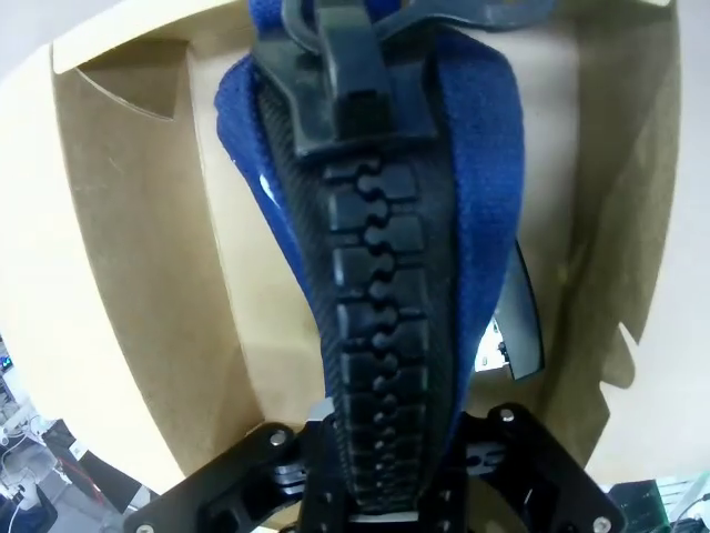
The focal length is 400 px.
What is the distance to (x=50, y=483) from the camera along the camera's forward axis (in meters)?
1.575

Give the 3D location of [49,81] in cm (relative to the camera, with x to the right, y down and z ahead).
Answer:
(-10.4, -6.6, 9.6)

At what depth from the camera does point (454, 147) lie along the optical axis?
0.208 ft

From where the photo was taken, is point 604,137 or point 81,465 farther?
point 81,465

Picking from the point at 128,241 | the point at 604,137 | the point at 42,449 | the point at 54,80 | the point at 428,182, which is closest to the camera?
the point at 428,182

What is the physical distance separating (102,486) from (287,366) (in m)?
1.859

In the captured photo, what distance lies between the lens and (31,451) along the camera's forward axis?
1497mm

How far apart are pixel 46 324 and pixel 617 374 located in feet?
0.846

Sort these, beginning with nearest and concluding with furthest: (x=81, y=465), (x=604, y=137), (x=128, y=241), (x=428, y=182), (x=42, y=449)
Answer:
(x=428, y=182) → (x=604, y=137) → (x=128, y=241) → (x=81, y=465) → (x=42, y=449)

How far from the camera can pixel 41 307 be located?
15.9 centimetres

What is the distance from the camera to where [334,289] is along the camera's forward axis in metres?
0.063

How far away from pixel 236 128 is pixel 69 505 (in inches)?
118.21

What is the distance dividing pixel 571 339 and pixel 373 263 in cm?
14.2

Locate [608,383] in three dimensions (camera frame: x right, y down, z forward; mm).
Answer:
(90, 39, 117)

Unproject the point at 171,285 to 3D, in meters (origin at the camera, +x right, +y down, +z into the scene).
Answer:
(-0.086, 0.005, 0.173)

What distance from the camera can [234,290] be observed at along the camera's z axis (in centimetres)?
21.6

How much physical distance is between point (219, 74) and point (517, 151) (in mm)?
156

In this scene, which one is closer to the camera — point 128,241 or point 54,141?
point 54,141

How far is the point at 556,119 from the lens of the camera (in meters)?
0.146

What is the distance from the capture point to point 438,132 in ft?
0.203

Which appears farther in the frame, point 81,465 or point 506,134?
point 81,465

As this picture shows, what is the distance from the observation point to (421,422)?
0.230 feet

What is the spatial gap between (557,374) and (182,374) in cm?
18.5
